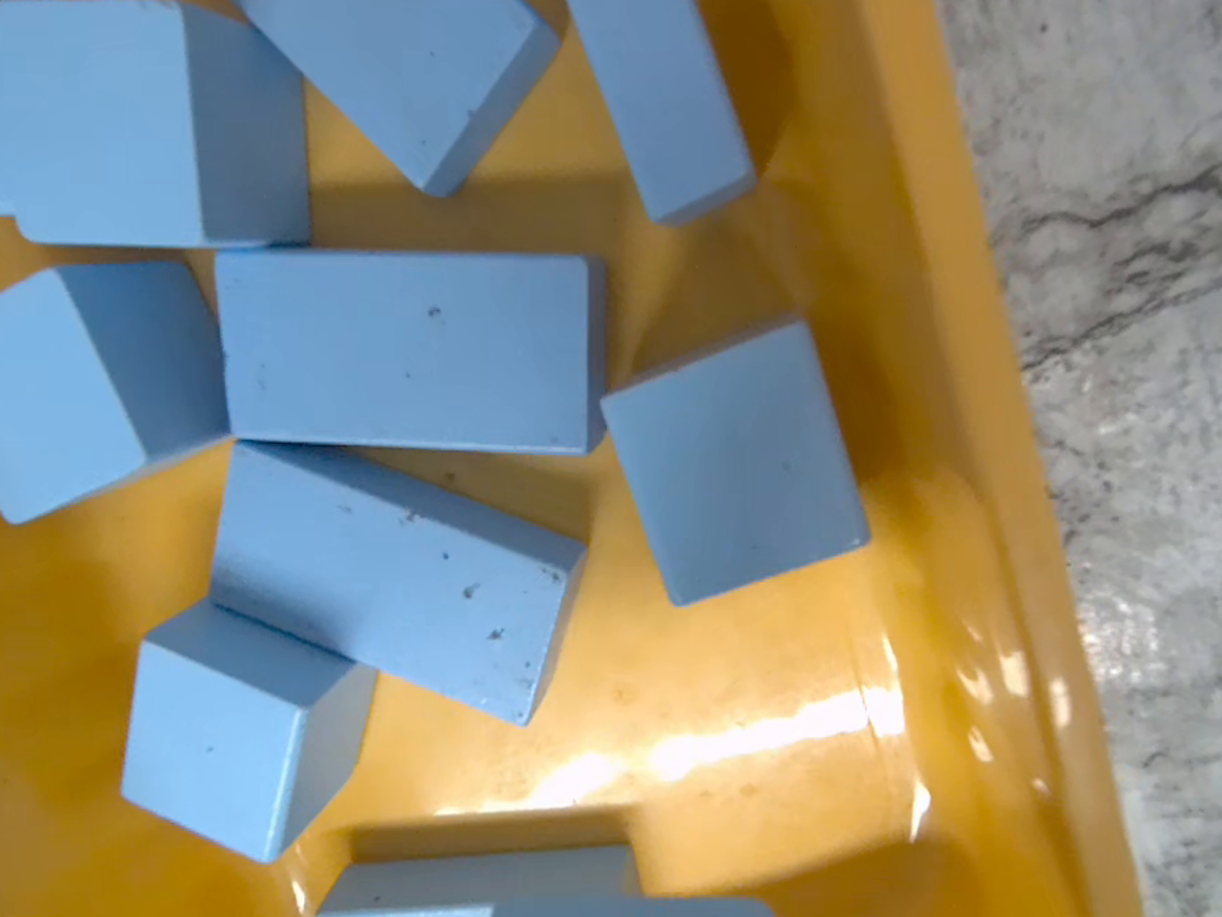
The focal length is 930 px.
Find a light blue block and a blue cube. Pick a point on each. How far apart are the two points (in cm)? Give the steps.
Light blue block: at (378, 349), depth: about 14.3 cm
Blue cube: at (727, 436), depth: about 12.7 cm
Offset across the image: about 5.4 cm
Depth offset = 14.3 - 12.7 = 1.6 cm
Straight-line distance = sqrt(offset across the image^2 + depth offset^2) = sqrt(5.4^2 + 1.6^2) = 5.6 cm
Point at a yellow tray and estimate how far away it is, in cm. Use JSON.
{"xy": [838, 735], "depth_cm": 16.6}
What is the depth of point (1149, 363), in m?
0.144
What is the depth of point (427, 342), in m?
0.142
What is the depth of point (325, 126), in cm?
15.1
